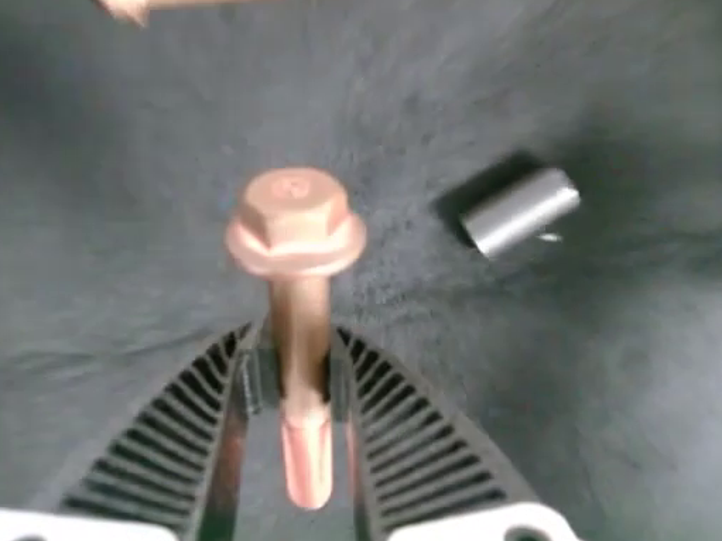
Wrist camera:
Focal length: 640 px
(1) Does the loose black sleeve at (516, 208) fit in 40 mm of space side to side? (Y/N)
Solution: Y.
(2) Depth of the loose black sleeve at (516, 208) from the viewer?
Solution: About 199 mm.
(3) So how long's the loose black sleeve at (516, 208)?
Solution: About 35 mm.
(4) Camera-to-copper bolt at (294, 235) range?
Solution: About 104 mm.
